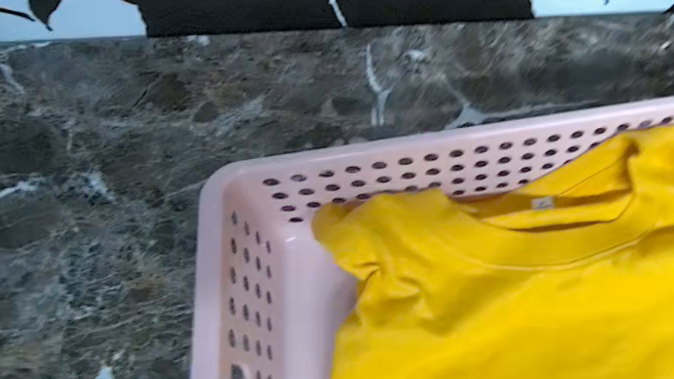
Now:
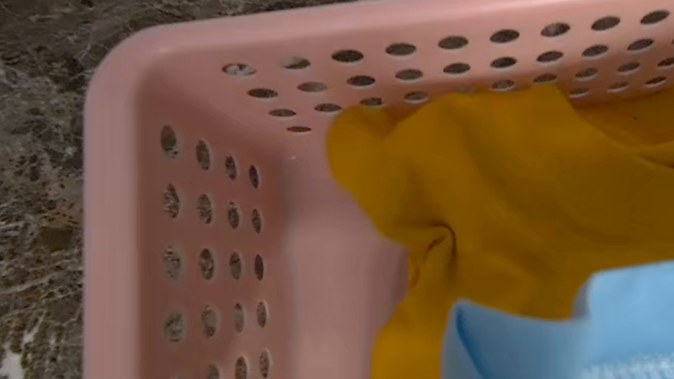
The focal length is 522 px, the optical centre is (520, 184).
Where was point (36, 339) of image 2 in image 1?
[121, 357]
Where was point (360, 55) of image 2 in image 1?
[333, 173]
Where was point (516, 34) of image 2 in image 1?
[412, 161]
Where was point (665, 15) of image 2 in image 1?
[487, 149]
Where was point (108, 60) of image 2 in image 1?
[212, 178]
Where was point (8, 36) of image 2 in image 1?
[119, 177]
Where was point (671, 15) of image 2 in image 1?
[490, 149]
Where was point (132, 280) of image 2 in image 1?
[220, 277]
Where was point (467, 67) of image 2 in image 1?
[389, 179]
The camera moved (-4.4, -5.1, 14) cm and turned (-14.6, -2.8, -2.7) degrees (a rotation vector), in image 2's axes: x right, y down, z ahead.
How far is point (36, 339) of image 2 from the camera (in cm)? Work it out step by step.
Match in image 1: (121, 357)
Lens distortion: small, but non-square pixels can throw off triangulation
Depth by eye ≈ 19.0 cm
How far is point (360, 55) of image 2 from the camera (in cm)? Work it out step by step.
Match in image 1: (333, 173)
Lens distortion: small, but non-square pixels can throw off triangulation
Depth by eye ≈ 14.9 cm
